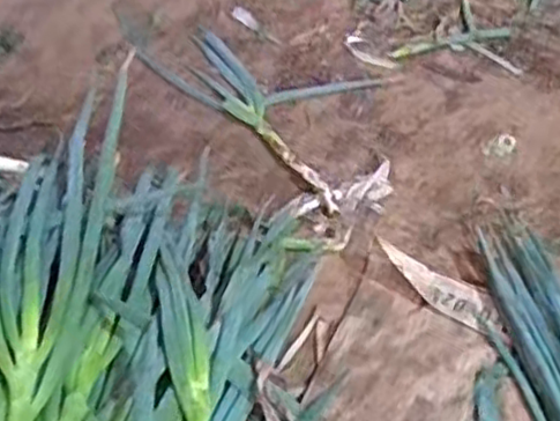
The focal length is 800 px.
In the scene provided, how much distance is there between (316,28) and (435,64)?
0.33m

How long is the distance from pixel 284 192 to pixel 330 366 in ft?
1.40

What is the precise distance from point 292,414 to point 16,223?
40.2cm

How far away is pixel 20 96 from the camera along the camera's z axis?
1629mm

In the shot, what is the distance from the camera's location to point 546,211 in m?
1.31

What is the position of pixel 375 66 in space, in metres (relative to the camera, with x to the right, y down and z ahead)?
(0.209, -0.314, 1.731)

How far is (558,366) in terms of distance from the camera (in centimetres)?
100.2

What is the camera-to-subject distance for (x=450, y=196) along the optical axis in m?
1.37

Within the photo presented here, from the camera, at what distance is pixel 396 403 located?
101.8 cm

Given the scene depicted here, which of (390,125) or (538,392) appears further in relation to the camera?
(390,125)

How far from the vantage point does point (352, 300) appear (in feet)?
3.83

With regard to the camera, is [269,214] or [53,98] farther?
[53,98]

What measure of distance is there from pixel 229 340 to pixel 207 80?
2.751 feet

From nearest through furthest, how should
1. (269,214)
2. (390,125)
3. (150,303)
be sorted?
(150,303)
(269,214)
(390,125)

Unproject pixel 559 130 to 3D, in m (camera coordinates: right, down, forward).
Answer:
(0.541, -0.156, 1.523)

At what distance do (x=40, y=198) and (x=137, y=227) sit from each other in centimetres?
12.8

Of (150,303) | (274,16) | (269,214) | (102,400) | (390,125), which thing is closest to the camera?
(102,400)

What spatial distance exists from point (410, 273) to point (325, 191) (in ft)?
0.76

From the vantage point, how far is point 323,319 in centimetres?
113.6

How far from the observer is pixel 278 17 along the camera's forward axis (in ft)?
6.38

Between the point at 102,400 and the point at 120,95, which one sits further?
the point at 120,95

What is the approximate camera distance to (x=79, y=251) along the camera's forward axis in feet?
3.08

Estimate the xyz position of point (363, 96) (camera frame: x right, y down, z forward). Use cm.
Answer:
(17.3, -23.7, 165.1)
